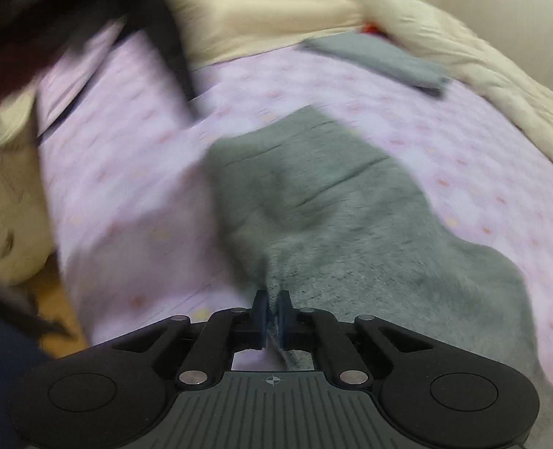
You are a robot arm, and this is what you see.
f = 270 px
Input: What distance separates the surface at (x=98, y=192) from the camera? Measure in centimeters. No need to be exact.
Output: It's about 23cm away.
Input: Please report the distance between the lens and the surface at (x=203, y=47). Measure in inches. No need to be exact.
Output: 16in.
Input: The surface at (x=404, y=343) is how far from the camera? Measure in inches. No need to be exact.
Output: It's 3in away.
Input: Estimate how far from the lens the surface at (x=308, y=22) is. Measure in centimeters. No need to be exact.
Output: About 53cm.
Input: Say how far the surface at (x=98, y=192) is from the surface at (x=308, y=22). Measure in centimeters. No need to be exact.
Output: About 61cm apart.
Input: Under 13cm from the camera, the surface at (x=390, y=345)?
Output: Yes
